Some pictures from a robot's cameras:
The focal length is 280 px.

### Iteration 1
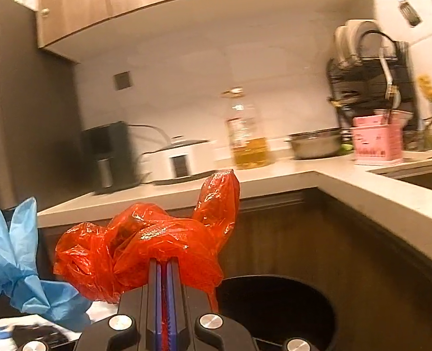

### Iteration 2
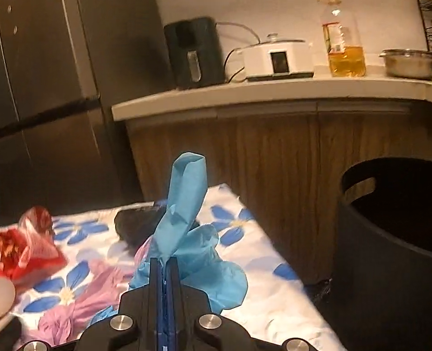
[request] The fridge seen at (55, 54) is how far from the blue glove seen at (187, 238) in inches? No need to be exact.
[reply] 34 inches
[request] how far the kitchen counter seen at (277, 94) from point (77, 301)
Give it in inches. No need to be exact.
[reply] 27 inches
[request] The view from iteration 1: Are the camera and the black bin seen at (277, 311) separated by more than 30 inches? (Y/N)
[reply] N
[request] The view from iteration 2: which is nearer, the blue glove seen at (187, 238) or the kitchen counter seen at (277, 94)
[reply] the blue glove
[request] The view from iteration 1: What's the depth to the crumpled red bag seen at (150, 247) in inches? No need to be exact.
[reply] 5 inches
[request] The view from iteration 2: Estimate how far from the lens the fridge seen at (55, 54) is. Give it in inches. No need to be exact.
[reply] 28 inches
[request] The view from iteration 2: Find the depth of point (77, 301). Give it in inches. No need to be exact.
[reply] 8 inches
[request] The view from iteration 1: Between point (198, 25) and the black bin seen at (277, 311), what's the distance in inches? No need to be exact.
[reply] 52 inches
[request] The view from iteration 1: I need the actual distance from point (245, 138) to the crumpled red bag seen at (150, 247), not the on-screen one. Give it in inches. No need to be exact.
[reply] 41 inches
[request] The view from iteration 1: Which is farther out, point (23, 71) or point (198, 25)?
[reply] point (198, 25)
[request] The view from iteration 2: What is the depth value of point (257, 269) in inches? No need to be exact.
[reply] 11 inches
